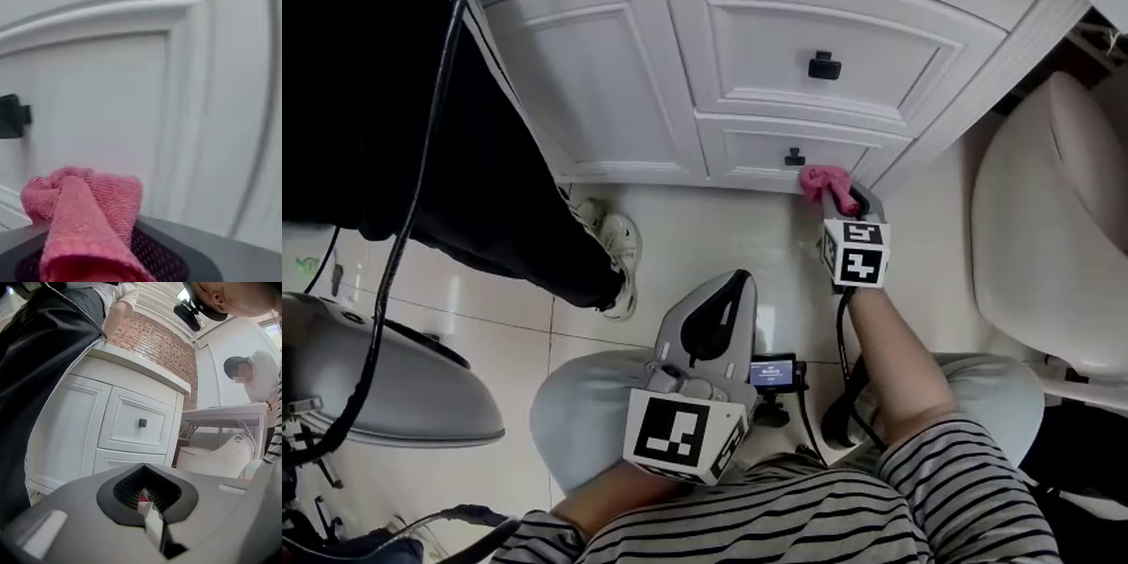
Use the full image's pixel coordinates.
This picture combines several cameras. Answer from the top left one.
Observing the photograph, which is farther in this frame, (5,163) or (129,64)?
(5,163)

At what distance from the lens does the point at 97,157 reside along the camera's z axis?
112mm

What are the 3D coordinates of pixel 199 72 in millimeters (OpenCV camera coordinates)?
(29, -32, 81)

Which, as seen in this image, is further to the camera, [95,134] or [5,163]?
[5,163]

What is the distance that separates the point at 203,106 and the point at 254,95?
2.6cm

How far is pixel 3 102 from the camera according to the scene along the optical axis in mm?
103

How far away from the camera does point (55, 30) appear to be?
9.1cm

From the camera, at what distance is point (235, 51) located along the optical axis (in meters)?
0.075

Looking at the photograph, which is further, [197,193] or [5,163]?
[5,163]

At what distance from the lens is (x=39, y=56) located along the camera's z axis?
0.100m

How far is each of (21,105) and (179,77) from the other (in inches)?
4.40

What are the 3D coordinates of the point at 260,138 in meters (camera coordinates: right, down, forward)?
(0.061, -0.001, 0.084)

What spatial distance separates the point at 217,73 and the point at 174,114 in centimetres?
2.9

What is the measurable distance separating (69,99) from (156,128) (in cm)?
5.8

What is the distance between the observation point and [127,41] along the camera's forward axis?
0.087 metres

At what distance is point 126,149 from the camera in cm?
10.6

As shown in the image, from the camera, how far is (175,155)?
0.318 feet
